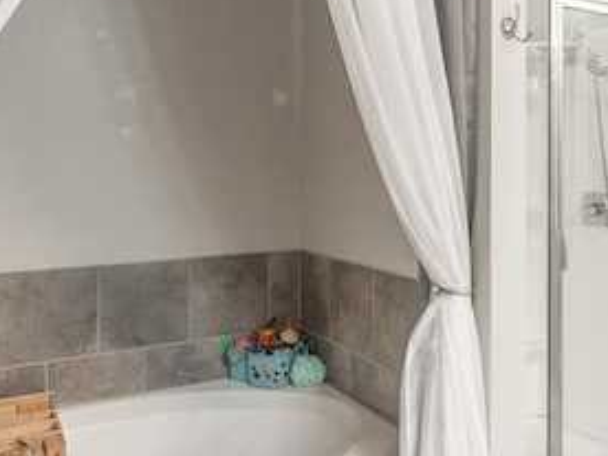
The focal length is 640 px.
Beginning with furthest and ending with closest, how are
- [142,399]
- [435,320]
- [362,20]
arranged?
[142,399] → [435,320] → [362,20]

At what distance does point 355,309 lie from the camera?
2.17m

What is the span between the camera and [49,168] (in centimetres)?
228

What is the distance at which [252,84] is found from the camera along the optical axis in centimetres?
251

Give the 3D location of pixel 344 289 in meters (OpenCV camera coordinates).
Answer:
(0.15, 0.20, 2.24)

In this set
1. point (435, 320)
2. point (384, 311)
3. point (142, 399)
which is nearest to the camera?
point (435, 320)

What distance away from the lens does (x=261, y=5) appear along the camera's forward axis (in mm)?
2496

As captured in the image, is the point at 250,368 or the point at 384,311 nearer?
the point at 384,311

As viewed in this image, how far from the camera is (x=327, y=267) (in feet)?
7.81

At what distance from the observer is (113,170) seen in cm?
236

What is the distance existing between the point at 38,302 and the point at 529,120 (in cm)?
180

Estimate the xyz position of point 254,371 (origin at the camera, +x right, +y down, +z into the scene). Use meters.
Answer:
(-0.16, 0.51, 2.44)

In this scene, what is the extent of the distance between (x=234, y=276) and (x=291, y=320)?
29cm

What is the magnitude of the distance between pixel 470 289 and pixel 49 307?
1.45 metres

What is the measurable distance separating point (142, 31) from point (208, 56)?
0.82 feet

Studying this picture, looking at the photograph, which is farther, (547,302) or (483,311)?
(547,302)

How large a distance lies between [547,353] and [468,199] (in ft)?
3.38

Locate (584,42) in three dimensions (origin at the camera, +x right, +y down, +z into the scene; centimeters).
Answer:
(109, -72, 231)

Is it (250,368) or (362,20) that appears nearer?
(362,20)

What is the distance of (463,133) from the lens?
4.94 feet

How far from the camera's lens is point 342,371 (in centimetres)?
227

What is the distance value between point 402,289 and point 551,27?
114cm

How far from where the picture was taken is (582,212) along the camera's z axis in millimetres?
2404
